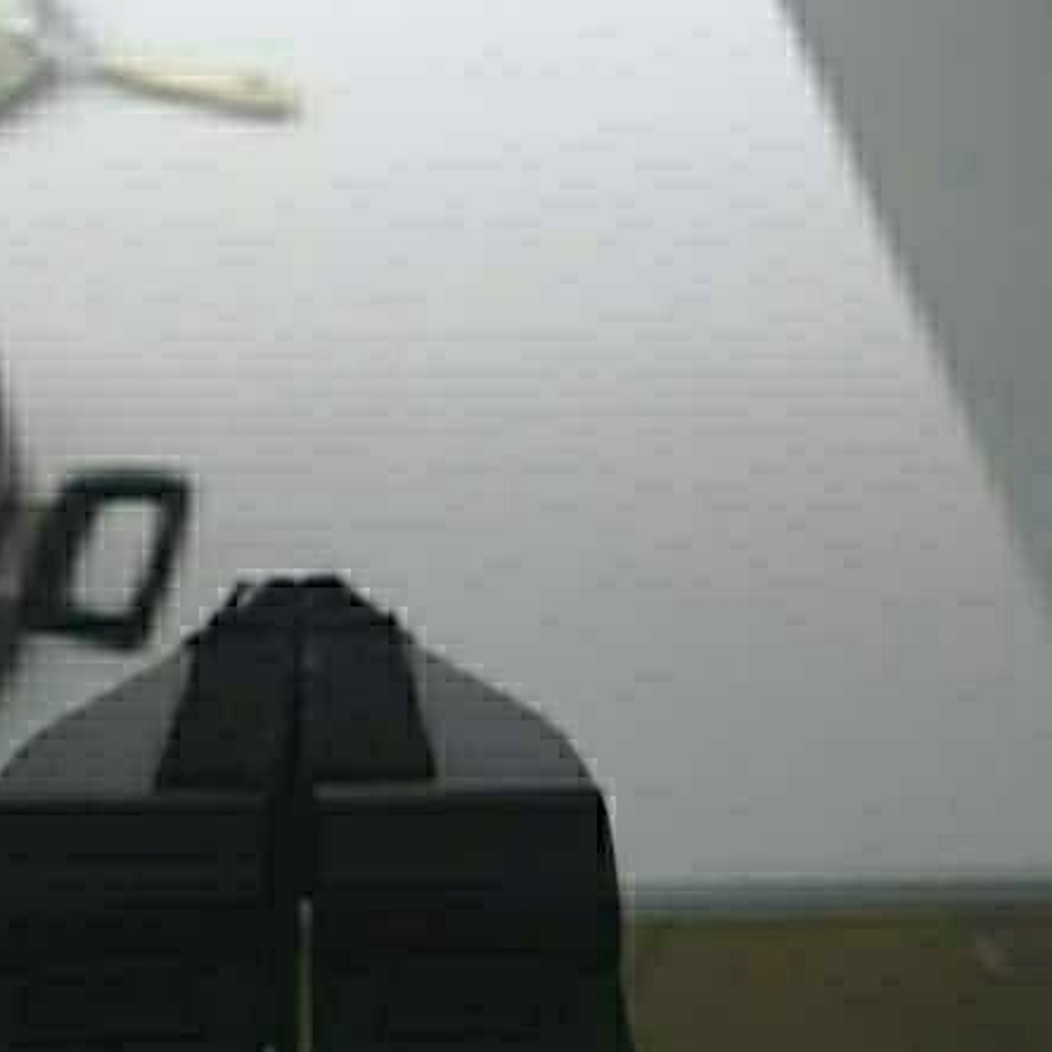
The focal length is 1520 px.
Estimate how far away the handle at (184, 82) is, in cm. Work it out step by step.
True span ≈ 10.2 cm
Endpoints: (95, 67), (296, 101)
Span in pixels = sqrt((296 - 95)^2 + (101 - 67)^2) = 204 px
Distance = focal length * true span / span in pixels = 1520 * 10.2 / 204 = 76.0 cm
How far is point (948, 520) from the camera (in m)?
0.654
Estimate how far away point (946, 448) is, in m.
0.674
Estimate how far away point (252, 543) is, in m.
0.625
